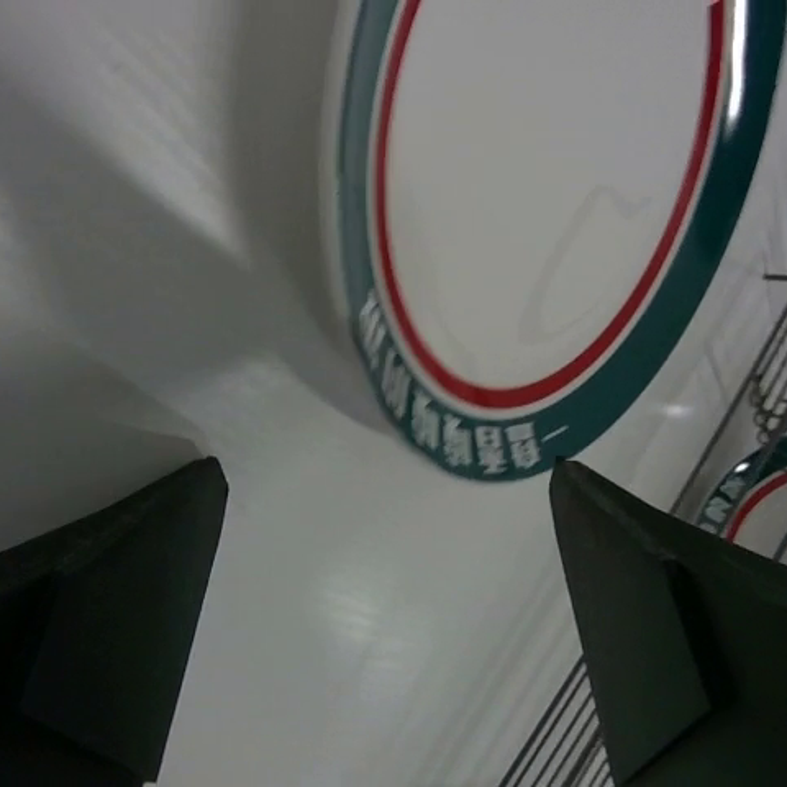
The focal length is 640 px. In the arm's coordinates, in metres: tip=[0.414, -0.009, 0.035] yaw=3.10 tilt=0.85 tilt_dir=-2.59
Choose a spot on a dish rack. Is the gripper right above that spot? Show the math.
Dish rack: at (774, 376)
Spot straight below the gripper: (319, 437)
Gap right in the picture ≈ 0.365 m
Gap up in the picture ≈ -0.093 m (measured in the arm's xy plane; from this camera angle, the point appears above the landing spot)
Picture right, in the arm's axes = (cos(yaw), sin(yaw)) = (cos(3.10), sin(3.10)) = (-0.999, 0.042)
Picture up, in the arm's axes = (-sin(yaw), cos(yaw)) = (-0.042, -0.999)
Move = gap right · picture right + gap up · picture up = 0.365 · (-0.999, 0.042) + (-0.093) · (-0.042, -0.999) = (-0.361, 0.108) m
New position = tip + move = (0.414, -0.009) + (-0.361, 0.108) = (0.053, 0.099) m
Distance to move = √((-0.361)² + 0.108²) = 0.377 m
Lined up (within 0.02 m)? 0.377 ≥ 0.02, so no
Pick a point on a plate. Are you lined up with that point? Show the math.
Plate: at (548, 156)
Spot straight below the gripper: (319, 437)
Gap right in the picture ≈ 0.083 m
Gap up in the picture ≈ 0.064 m
Picture right, in the arm's axes = (cos(yaw), sin(yaw)) = (cos(3.10), sin(3.10)) = (-0.999, 0.042)
Picture up, in the arm's axes = (-sin(yaw), cos(yaw)) = (-0.042, -0.999)
Move = gap right · picture right + gap up · picture up = 0.083 · (-0.999, 0.042) + 0.064 · (-0.042, -0.999) = (-0.086, -0.060) m
New position = tip + move = (0.414, -0.009) + (-0.086, -0.060) = (0.328, -0.069) m
Distance to move = √((-0.086)² + (-0.060)²) = 0.105 m
Lined up (within 0.02 m)? 0.105 ≥ 0.02, so no
